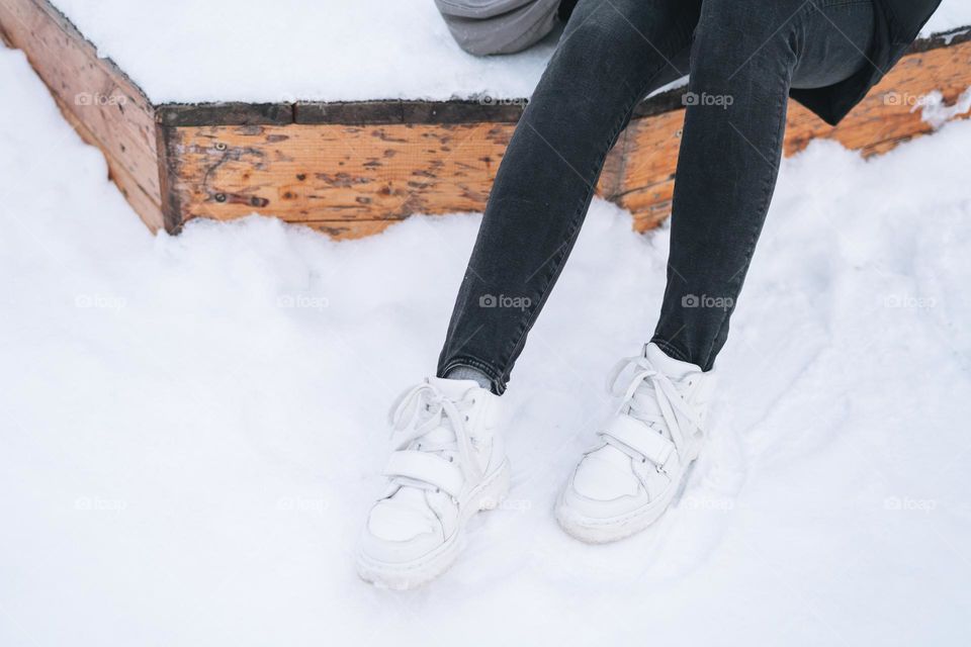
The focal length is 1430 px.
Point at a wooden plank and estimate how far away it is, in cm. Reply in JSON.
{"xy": [332, 169], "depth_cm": 221.0}
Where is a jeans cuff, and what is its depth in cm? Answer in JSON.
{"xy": [477, 367], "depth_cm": 184.1}
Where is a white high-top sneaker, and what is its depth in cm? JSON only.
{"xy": [434, 482], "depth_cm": 179.6}
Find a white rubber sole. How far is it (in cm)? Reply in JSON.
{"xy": [442, 552], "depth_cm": 177.5}
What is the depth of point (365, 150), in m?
2.200
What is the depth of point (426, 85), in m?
2.180
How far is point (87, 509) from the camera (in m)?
1.828
